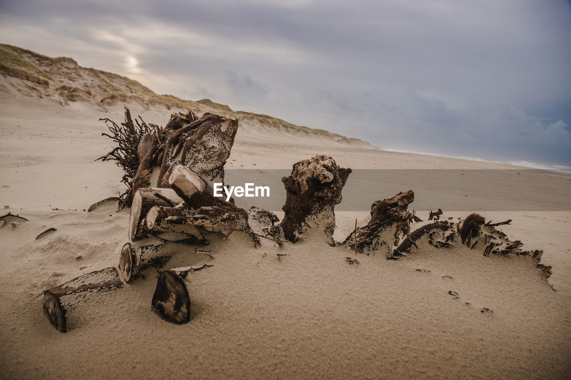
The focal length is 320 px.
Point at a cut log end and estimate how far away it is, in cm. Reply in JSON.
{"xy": [171, 298], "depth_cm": 108.3}
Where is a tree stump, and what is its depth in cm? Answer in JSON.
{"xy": [312, 196], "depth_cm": 136.7}
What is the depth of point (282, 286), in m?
1.185
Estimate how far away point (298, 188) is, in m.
1.390
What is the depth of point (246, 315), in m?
1.094
